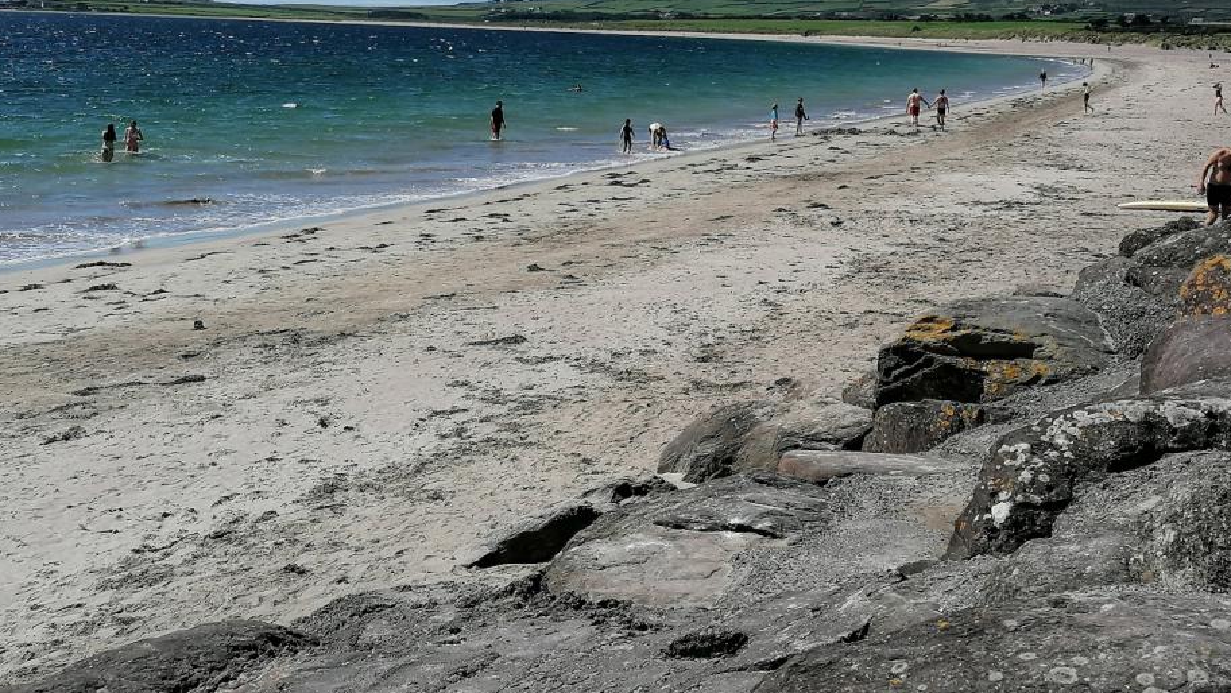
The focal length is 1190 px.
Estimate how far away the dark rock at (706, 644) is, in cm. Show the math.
Opposite edges: (666, 647), (747, 642)
Physical size: about 32.4 cm
Size in the image = sqrt((747 - 666)^2 + (647 - 642)^2) = 81 px
Depth = focal length * physical size / size in the image = 1190 * 32.4 / 81 = 476.0 cm
